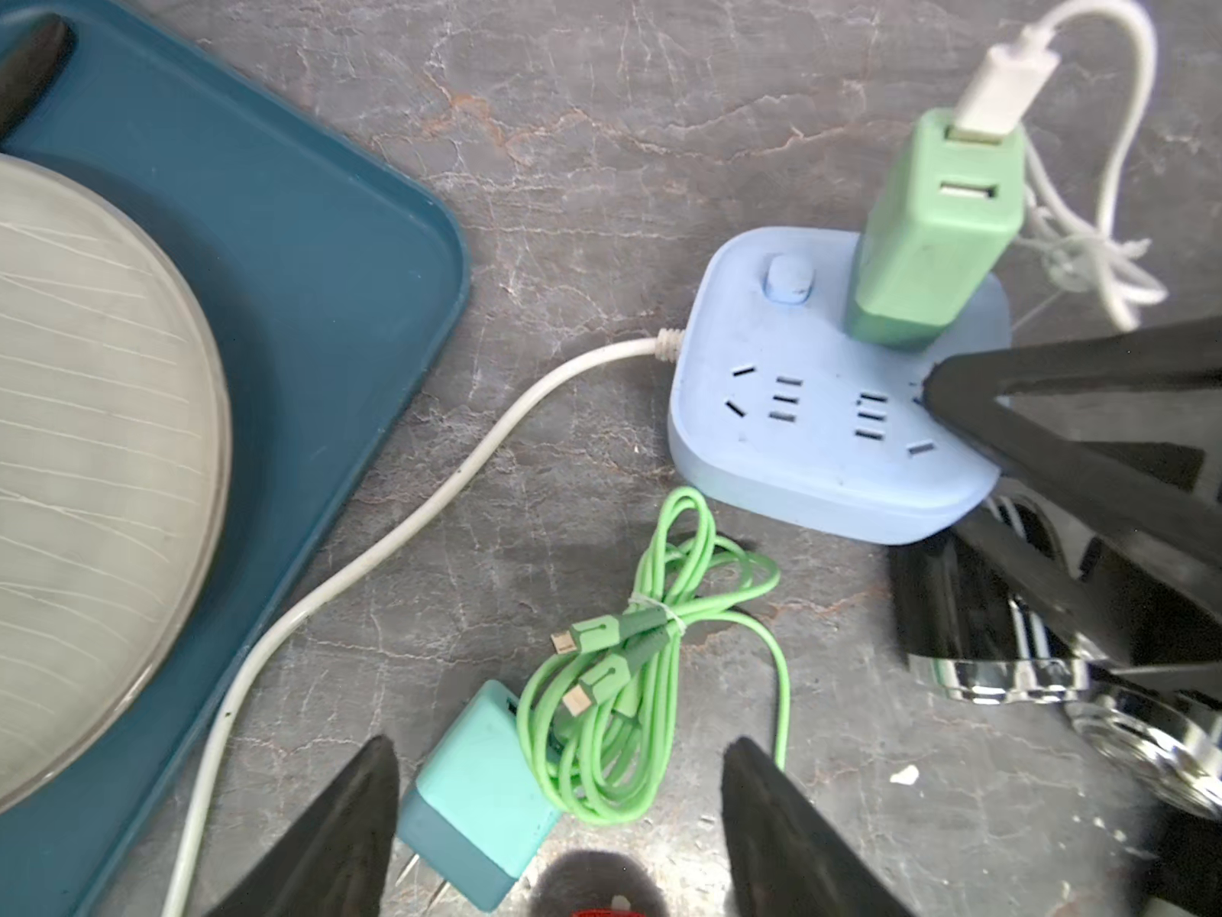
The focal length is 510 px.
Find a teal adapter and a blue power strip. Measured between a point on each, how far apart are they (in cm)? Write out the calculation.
Teal adapter: pixel (480, 785), depth ≈ 15.2 cm
Blue power strip: pixel (825, 429), depth ≈ 14.5 cm
Difference across the image ≈ 14.0 cm
Depth difference = 15.2 − 14.5 = 0.7 cm
Straight-line distance = √(difference across the image² + depth difference²) = √(14.0² + 0.7²) = 14.0 cm
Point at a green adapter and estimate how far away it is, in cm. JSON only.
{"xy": [936, 238], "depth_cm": 11.9}
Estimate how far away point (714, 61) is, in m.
0.235
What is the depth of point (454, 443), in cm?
19.7
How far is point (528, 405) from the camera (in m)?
0.199
